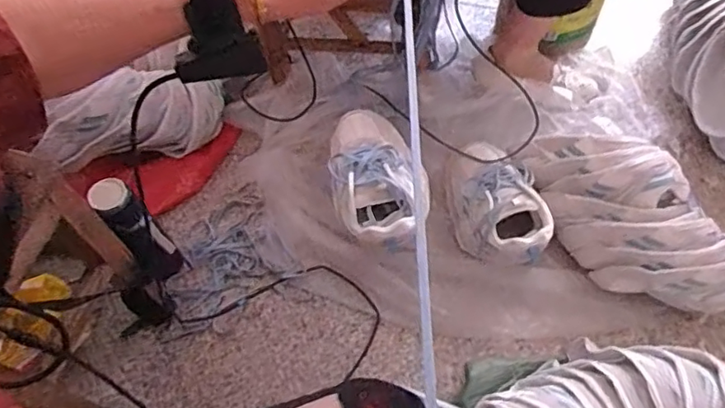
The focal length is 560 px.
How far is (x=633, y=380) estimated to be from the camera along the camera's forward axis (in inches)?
29.16

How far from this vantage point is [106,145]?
3.064 feet

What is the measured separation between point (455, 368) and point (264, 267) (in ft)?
1.190

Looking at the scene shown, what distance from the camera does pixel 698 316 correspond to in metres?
0.924

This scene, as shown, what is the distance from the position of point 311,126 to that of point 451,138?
0.896ft

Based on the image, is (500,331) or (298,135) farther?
(298,135)

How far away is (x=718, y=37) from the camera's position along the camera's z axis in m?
1.001

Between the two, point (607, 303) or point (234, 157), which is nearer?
point (607, 303)

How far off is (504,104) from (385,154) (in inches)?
14.15

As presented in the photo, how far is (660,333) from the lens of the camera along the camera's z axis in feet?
2.995

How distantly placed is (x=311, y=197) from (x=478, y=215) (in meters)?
0.299

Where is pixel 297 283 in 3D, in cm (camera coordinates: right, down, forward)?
(-11.0, 13.6, 95.8)

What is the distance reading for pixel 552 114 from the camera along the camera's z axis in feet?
3.604

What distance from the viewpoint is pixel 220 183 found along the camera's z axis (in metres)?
1.050

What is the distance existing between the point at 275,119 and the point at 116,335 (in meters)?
0.471

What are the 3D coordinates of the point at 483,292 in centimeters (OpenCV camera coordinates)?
(20.4, 15.0, 94.5)

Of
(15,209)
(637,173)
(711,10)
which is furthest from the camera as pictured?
(711,10)

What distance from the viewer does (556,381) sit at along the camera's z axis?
2.543ft

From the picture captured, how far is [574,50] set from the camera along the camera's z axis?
113.5cm

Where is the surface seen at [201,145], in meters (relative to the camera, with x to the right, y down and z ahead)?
(-0.298, -0.108, 1.053)

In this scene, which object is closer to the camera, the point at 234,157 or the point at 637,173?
the point at 637,173

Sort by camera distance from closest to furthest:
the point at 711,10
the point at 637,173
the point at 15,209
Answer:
the point at 15,209 < the point at 637,173 < the point at 711,10

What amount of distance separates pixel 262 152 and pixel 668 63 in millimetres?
858
